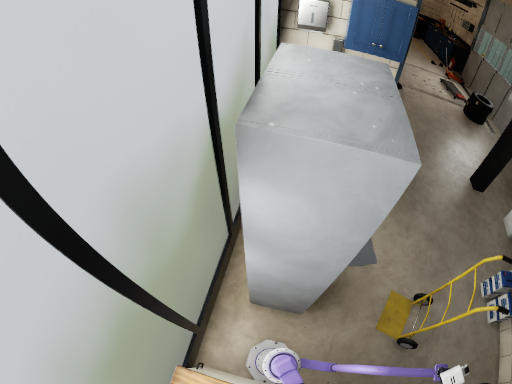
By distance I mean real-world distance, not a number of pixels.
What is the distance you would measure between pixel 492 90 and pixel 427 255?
17.548ft

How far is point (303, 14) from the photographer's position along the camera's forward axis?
1972 mm

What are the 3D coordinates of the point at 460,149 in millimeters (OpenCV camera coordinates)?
(3423, -711, 3262)

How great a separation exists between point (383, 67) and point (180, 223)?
1093 mm

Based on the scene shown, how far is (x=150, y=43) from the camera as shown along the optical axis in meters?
0.608

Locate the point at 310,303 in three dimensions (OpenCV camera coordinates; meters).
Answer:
(0.368, 0.752, 1.580)

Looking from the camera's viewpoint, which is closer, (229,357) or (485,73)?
(229,357)

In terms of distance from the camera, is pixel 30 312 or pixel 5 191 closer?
pixel 5 191

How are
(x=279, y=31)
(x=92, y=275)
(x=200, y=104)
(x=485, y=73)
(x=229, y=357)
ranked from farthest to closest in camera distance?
1. (x=485, y=73)
2. (x=279, y=31)
3. (x=229, y=357)
4. (x=200, y=104)
5. (x=92, y=275)

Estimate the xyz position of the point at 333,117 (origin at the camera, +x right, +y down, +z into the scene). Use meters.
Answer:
(0.193, -0.185, 0.595)

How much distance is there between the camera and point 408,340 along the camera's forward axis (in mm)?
1563

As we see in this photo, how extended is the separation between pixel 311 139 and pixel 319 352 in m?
1.884

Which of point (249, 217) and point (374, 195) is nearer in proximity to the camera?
point (374, 195)

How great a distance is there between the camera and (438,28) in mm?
5941

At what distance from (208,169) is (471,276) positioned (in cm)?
293.0

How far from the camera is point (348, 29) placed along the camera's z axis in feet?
6.213

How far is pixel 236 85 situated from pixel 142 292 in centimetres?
124.9

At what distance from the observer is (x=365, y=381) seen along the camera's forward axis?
5.056 ft

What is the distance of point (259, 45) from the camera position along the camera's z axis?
1641 mm

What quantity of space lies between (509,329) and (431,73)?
20.318 ft

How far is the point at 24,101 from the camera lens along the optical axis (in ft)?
0.984

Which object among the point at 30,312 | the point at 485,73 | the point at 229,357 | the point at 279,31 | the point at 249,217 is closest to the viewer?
the point at 30,312

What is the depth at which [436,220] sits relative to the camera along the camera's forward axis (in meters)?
2.464
